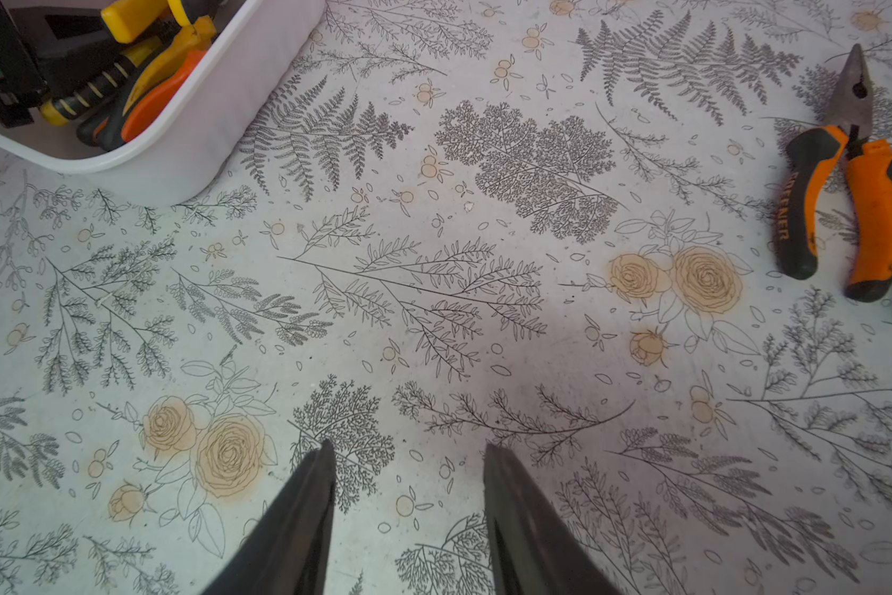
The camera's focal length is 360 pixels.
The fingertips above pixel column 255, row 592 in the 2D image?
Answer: Yes.
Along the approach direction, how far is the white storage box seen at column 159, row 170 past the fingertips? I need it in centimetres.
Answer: 15.0 centimetres ahead.
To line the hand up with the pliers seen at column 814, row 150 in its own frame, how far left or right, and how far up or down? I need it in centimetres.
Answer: The sideways and vertical offset from the gripper's axis to the pliers seen at column 814, row 150 is 24.3 centimetres to the right and 5.1 centimetres up.
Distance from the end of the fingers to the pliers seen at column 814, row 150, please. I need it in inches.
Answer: 11.7 inches from the fingertips.
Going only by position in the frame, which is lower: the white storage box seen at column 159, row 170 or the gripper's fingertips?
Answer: The gripper's fingertips are lower in the frame.
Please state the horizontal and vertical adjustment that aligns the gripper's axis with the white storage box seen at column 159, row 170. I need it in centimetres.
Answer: It's 14.7 centimetres to the left and 4.2 centimetres up.
